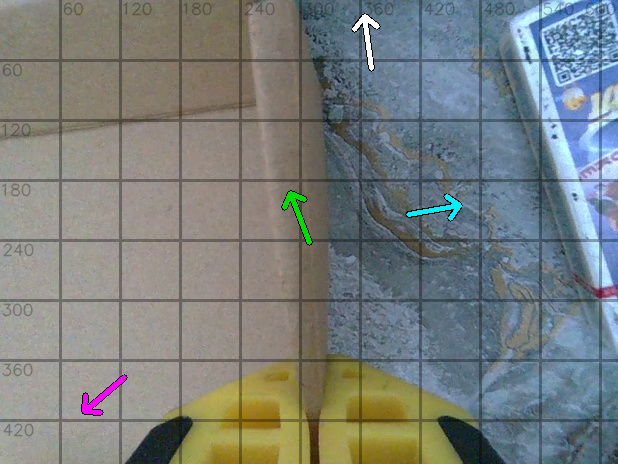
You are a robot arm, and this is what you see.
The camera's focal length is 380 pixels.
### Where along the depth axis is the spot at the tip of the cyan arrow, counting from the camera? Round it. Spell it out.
twelve centimetres

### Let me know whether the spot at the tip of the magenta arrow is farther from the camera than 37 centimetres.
no

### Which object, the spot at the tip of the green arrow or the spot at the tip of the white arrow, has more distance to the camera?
the spot at the tip of the white arrow

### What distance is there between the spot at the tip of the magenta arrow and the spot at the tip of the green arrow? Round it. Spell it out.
fifteen centimetres

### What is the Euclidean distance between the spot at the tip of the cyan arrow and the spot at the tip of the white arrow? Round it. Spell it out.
six centimetres

